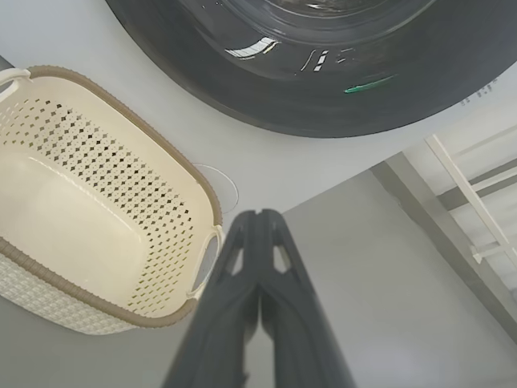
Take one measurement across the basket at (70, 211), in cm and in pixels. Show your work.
Actual size ~ 23.4 cm
Endpoints: (12, 300), (135, 116)
Apparent size = sqrt((135 - 12)**2 + (300 - 116)**2) = 221 px
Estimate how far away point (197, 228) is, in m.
0.51
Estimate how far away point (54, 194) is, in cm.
49.9
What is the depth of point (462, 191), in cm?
156.9
